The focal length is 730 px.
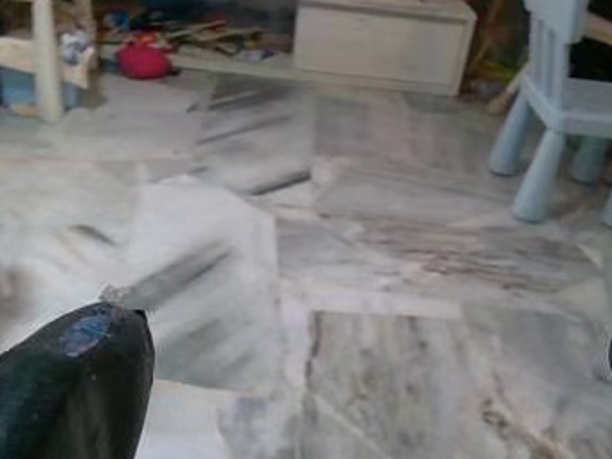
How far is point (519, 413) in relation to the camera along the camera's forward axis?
1.24 metres

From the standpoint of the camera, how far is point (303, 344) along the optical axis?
133.0cm

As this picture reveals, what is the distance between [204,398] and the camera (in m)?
1.19

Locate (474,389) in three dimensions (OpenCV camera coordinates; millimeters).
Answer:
(305, 289, 1283)

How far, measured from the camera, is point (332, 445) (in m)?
1.14

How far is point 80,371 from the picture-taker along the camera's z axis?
0.252 feet

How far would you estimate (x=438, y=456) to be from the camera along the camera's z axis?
3.742 feet

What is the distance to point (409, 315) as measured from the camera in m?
1.44

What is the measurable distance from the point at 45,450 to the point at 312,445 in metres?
1.11

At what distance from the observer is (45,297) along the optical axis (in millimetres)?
1365

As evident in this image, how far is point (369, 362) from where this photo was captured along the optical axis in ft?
4.31

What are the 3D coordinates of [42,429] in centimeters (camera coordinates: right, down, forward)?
(-2.4, 1.9, 6.7)

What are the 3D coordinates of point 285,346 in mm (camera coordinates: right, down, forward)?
(-36, 216, 1325)
